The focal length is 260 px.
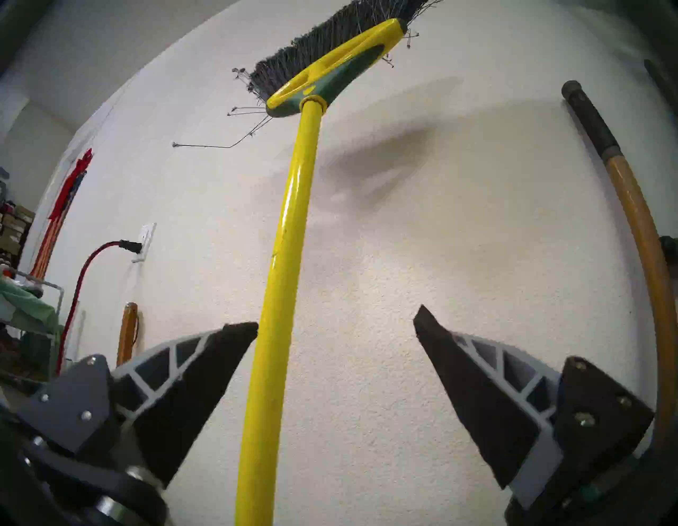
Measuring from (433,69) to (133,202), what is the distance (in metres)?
0.976

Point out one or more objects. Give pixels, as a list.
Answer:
- pole (282, 294)

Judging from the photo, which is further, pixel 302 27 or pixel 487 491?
pixel 302 27

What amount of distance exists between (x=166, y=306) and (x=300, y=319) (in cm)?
34.5

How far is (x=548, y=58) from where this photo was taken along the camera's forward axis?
40.1 centimetres

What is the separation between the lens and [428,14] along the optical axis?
1.934ft

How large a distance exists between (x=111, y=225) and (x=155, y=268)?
444 mm

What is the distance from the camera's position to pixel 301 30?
82.0 centimetres

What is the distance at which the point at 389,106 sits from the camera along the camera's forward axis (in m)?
0.502

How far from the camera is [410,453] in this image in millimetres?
282

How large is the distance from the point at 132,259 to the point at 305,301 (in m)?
0.587

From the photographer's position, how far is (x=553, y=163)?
0.337 meters

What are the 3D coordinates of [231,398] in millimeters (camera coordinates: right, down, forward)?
(-170, 230, 397)

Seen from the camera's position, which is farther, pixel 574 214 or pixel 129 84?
pixel 129 84

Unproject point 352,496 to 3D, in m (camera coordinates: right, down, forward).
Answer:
(0.022, 0.305, 0.284)

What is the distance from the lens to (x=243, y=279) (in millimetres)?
478

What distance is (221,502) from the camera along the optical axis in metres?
0.334

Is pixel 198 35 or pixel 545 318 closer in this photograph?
pixel 545 318
